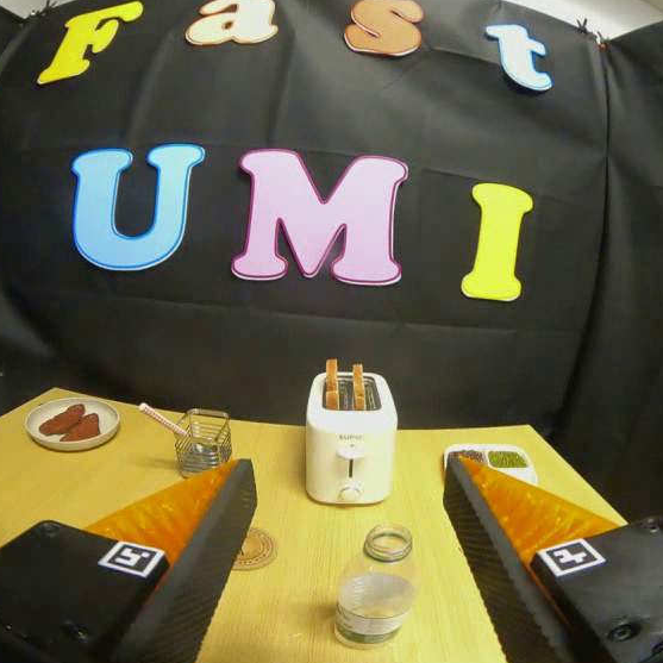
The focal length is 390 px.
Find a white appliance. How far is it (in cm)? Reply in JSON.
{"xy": [352, 435], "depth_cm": 46.7}
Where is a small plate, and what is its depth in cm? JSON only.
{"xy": [45, 411], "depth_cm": 59.5}
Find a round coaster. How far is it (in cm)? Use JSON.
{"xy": [257, 550], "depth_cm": 38.0}
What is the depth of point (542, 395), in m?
0.92
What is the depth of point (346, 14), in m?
0.73
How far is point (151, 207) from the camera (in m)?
0.75
